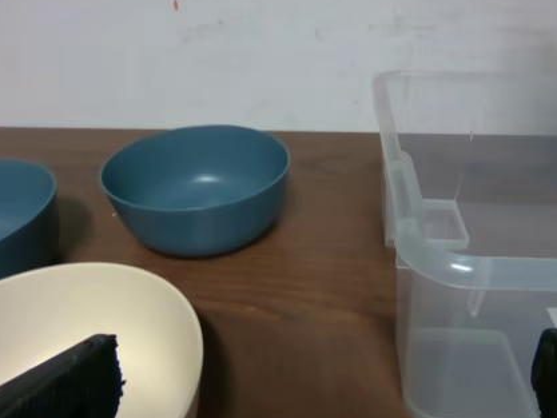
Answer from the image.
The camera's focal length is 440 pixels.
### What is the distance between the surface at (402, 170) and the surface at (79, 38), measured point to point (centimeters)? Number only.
52.5

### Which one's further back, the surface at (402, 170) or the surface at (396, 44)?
surface at (396, 44)

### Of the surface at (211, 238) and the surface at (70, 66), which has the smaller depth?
surface at (211, 238)

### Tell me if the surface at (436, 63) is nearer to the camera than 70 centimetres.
yes

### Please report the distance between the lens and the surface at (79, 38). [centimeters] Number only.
58.3

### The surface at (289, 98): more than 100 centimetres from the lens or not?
no

